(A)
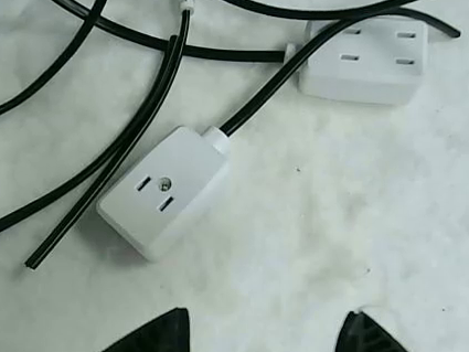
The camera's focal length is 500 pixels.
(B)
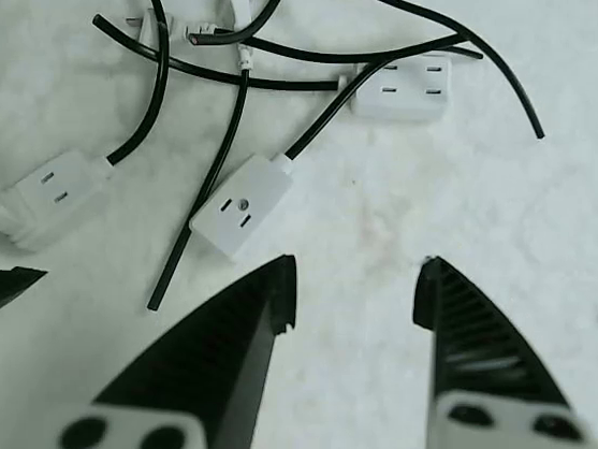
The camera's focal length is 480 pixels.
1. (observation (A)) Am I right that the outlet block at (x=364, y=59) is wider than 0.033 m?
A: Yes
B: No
A
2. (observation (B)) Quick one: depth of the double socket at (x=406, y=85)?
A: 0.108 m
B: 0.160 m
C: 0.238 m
C
